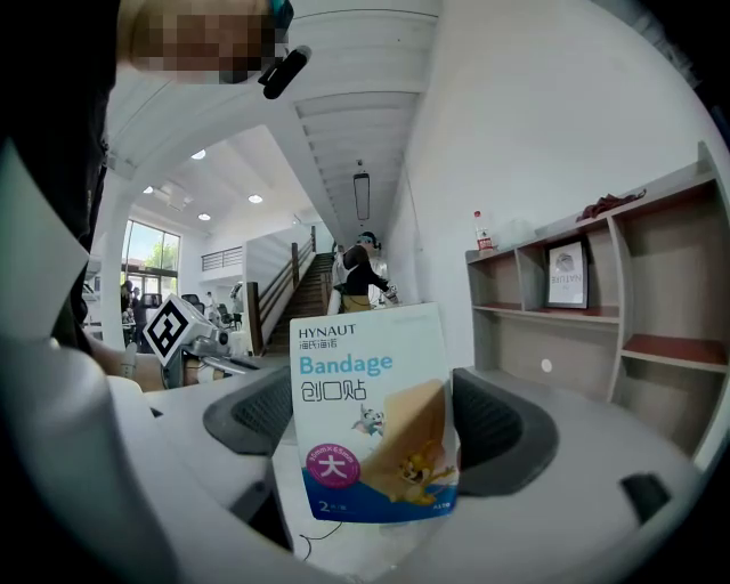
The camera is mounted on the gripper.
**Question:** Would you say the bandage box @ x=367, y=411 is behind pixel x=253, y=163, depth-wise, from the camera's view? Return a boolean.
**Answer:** false

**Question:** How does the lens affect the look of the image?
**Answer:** Wide fisheye distortion with dark corners

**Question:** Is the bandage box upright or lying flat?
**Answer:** Upright

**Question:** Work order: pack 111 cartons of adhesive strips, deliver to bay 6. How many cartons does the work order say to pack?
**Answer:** 111 cartons

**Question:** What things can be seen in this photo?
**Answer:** A bandage box, a shelf unit with a framed picture and a bottle, a staircase, ceiling lights, a window and some people are in view.

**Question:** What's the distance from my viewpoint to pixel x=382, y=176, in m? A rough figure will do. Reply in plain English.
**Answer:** The depth is 2.4m.

